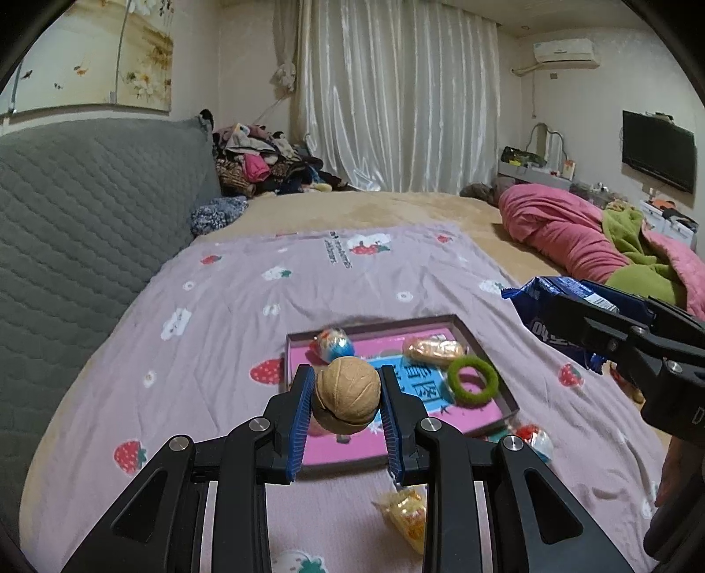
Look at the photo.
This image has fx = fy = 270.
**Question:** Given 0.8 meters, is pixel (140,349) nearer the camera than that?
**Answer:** yes

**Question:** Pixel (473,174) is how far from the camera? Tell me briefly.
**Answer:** About 2.594 meters.

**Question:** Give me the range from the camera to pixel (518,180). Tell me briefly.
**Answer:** The camera is 2.232 meters from pixel (518,180).

